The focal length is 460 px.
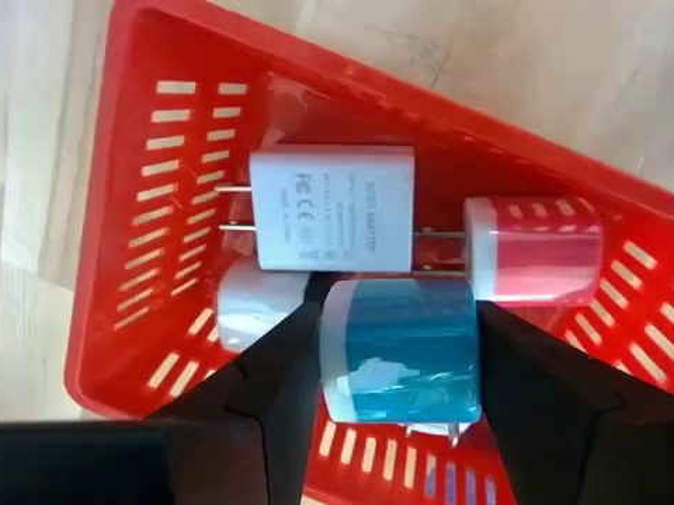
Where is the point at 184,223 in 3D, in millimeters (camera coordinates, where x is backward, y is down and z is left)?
(-146, -9, 48)

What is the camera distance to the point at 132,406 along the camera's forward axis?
0.153 metres

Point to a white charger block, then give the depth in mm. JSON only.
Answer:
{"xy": [334, 208], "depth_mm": 134}

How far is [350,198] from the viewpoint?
13.3 centimetres

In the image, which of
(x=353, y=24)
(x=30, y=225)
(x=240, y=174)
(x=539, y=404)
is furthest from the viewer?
(x=30, y=225)

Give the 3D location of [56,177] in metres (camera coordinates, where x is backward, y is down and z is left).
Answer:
(-0.181, -0.029, 0.108)

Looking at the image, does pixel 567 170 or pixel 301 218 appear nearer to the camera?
pixel 567 170

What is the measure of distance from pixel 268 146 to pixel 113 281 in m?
0.063

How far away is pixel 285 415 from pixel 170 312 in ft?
0.342

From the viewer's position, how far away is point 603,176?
0.091 meters

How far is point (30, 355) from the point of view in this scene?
223 mm

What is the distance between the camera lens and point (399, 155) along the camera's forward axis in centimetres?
12.7

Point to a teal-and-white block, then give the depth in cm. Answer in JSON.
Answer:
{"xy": [399, 351], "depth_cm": 10.0}

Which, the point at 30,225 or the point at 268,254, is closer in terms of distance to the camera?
the point at 268,254

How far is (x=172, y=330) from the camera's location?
16.7cm

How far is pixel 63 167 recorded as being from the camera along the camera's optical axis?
179 millimetres

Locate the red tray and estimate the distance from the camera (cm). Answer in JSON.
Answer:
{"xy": [153, 302], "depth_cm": 15.1}

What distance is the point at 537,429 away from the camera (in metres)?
0.073

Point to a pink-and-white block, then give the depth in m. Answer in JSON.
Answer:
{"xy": [530, 248], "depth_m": 0.120}

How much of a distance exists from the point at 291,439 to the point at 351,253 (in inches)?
2.75

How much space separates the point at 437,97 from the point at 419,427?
0.403ft
